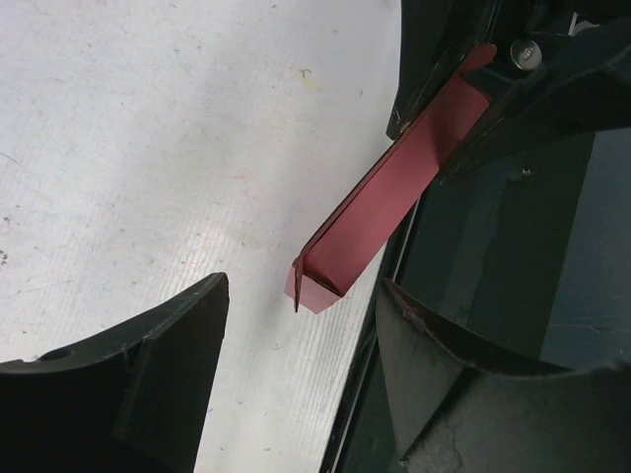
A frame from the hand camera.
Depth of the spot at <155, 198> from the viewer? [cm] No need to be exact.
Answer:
29 centimetres
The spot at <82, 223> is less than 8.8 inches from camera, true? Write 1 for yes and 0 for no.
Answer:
0
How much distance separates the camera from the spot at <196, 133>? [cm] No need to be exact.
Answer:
30 centimetres
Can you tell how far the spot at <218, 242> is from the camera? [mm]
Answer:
291 millimetres
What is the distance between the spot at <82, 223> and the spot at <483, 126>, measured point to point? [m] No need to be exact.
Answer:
0.27 metres
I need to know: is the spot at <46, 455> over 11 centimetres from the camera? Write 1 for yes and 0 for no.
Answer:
0
